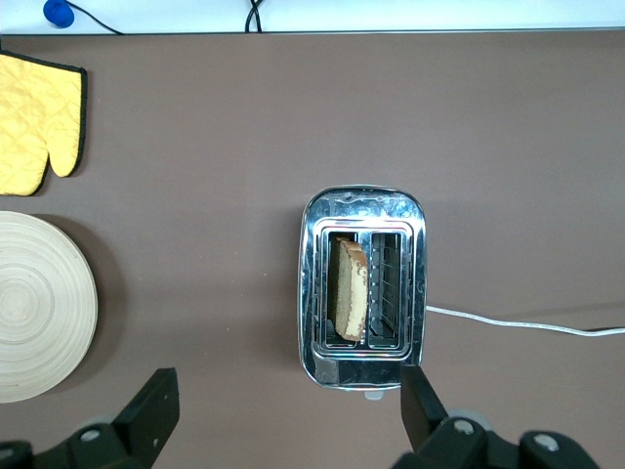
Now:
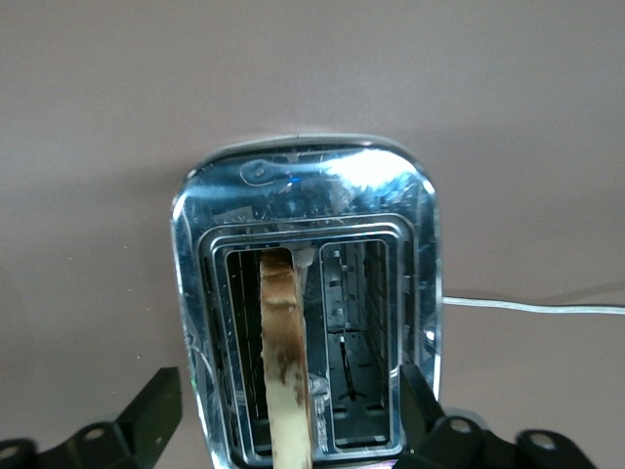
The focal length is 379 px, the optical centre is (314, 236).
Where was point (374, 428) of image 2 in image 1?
[389, 342]
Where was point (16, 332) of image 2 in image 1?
[153, 302]
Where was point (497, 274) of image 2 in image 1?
[465, 294]
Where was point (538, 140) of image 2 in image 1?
[488, 213]
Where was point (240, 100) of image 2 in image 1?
[318, 174]
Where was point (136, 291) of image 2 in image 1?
[236, 282]
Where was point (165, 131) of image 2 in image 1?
[273, 187]
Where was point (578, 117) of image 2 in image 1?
[510, 202]
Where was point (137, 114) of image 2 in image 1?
[259, 176]
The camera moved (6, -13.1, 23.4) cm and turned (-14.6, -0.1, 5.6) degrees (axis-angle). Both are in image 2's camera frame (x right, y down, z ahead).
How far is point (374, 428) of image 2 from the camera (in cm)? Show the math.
In image 1: (389, 342)
Lens distortion: small
Corrected for the turn = (389, 342) rotated by (14.6, 0.1, -5.6) degrees = (392, 235)
Shift in y = 235 - 428 = -193 px
Pixels from centre = 235 - 236 = -1 px
Depth = (focal length * move down - pixels from centre * move ahead) / shift = (379 * (-13.1) - (-1) * 23.4) / (-193) = (-4964.9 - (-23.4)) / (-193) = -4941.5 / (-193) = 25.6 cm
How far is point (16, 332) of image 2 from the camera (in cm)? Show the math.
In image 1: (153, 302)
Lens distortion: small
Corrected for the turn = (153, 302) rotated by (14.6, 0.1, -5.6) degrees = (159, 220)
Shift in x = 159 - 16 = 143 px
Pixels from centre = 159 - 314 = -155 px
Depth = (focal length * move right - pixels from centre * move ahead) / shift = (379 * 6 - (-155) * 23.4) / 143 = (2274 - (-3627)) / 143 = 5901 / 143 = 41.3 cm
